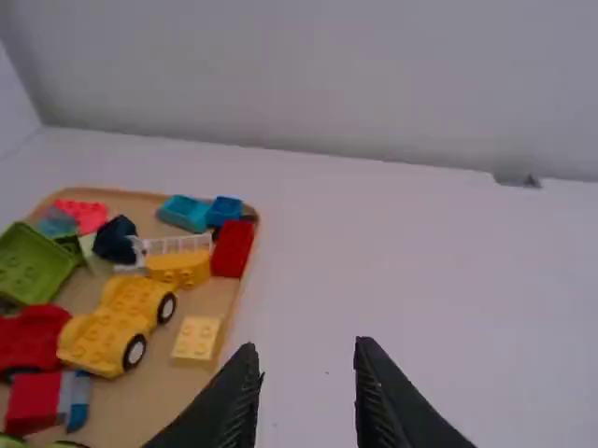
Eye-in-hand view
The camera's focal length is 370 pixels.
**the red block at x=232, y=248, width
Measure in cm. Tell me briefly.**
Maybe 3.7 centimeters.

**How much distance separates the camera from the brown tray (cm)? Answer in a sentence.**
It's 28.9 centimeters away.

**How distant is the red block at x=232, y=248 from the yellow curved block at x=178, y=267 (cm)? Tell me briefly.**
Best guess: 5.8 centimeters.

**depth from camera for the small yellow block at x=197, y=339
Measure in cm. Tell me briefly.**
Estimated at 30.8 centimeters.

